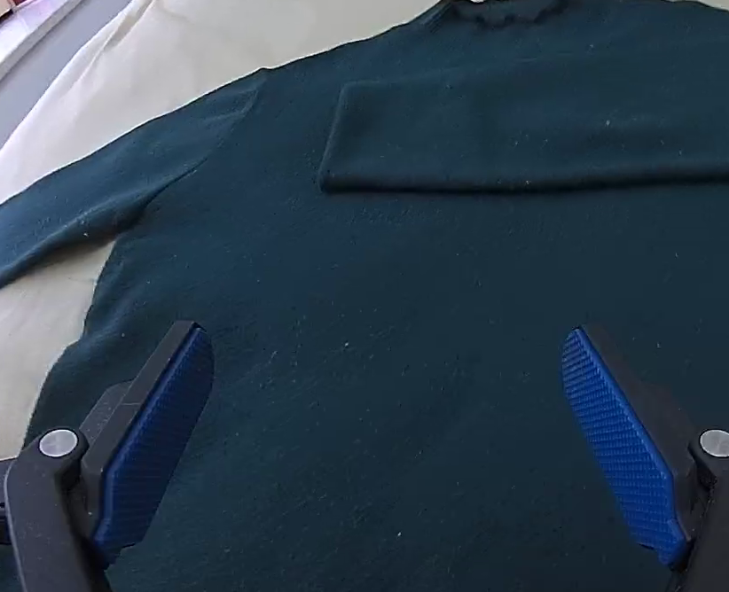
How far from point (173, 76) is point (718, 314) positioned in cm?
48.6

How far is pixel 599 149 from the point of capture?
0.27 meters

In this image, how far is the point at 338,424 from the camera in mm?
242

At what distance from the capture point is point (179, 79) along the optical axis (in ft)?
1.53

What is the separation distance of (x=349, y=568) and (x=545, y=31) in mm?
370

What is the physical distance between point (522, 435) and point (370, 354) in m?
0.08

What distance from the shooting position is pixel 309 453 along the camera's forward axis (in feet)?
0.78

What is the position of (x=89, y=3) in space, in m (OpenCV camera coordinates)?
(-1.001, -0.982, 1.564)

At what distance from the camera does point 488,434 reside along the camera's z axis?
0.22 metres

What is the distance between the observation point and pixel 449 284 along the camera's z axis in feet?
0.87

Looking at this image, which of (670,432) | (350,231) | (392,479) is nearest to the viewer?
(670,432)

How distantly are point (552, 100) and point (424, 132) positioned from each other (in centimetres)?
8.2

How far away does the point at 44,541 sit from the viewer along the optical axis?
5.7 cm

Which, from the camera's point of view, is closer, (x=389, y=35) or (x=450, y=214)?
(x=450, y=214)

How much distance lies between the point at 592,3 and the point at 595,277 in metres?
0.26

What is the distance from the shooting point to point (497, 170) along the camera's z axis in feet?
0.94

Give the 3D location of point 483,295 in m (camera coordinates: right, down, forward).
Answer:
(0.056, 0.001, 0.255)

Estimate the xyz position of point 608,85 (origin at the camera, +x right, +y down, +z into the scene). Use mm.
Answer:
(151, -125, 296)

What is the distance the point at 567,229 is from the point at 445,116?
115 mm

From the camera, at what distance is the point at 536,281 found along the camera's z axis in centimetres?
24.9

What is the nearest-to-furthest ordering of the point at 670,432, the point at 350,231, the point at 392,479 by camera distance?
the point at 670,432
the point at 392,479
the point at 350,231

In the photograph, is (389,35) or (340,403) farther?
(389,35)

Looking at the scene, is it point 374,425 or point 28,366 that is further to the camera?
point 28,366
